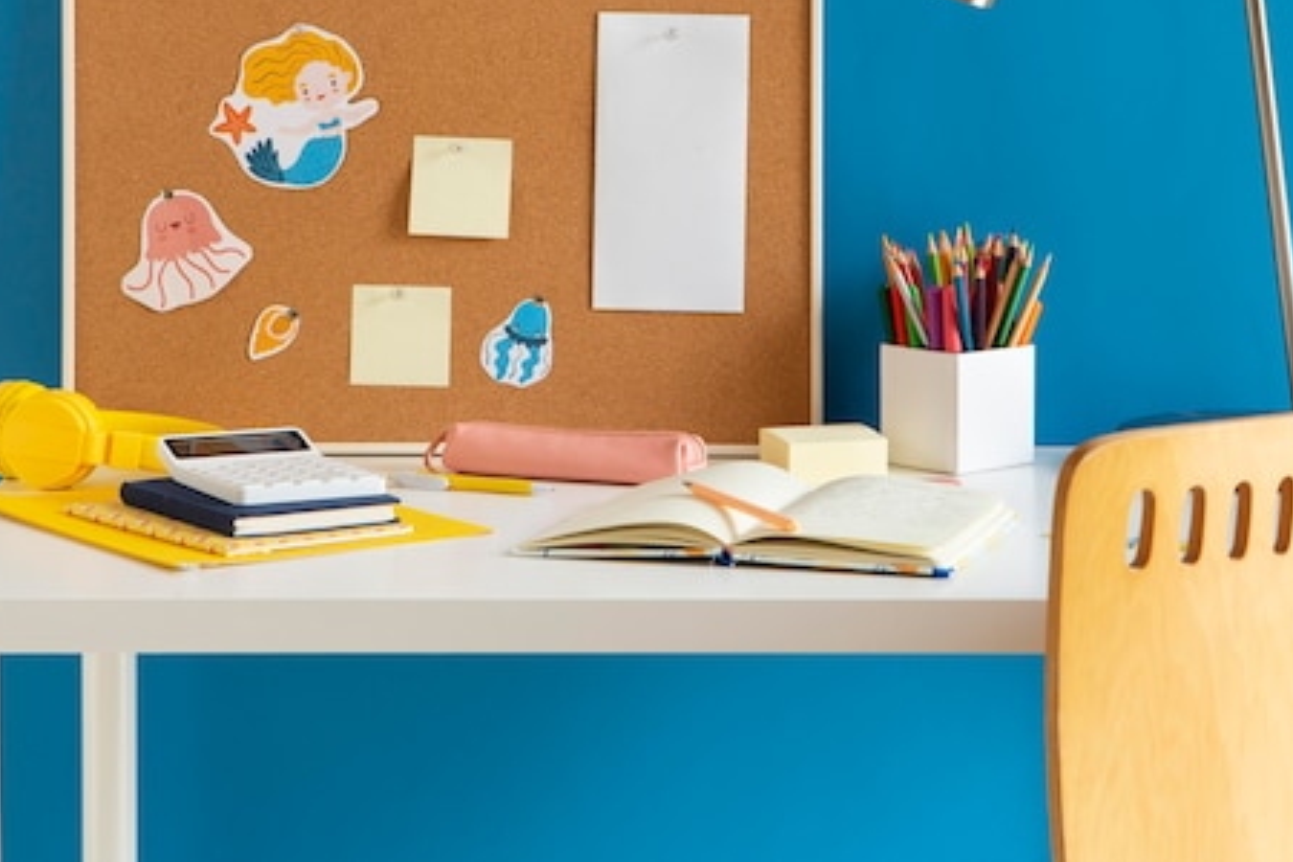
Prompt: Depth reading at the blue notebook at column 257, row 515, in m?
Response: 2.07

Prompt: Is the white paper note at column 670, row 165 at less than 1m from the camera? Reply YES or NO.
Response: NO

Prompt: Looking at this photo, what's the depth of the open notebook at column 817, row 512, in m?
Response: 2.11

